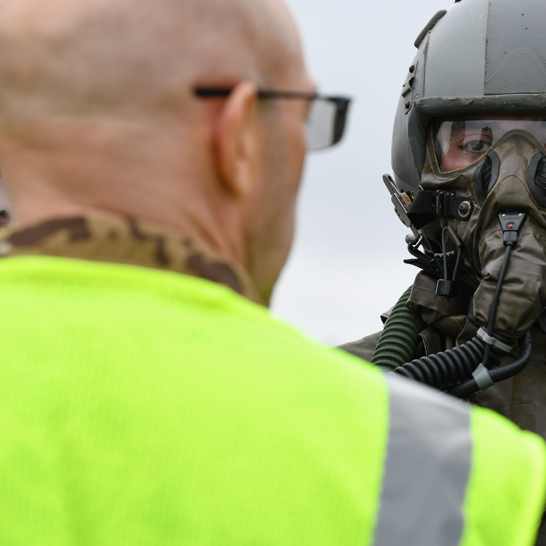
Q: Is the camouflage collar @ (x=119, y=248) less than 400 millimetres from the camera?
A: no
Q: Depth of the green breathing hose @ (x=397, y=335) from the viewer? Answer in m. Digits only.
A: 1.387
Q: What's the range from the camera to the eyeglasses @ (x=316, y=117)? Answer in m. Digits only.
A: 0.851
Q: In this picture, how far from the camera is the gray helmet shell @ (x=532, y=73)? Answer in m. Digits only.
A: 1.359
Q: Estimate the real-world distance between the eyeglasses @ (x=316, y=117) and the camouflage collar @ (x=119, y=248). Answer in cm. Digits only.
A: 15.9
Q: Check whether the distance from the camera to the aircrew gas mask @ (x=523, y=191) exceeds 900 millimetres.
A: yes
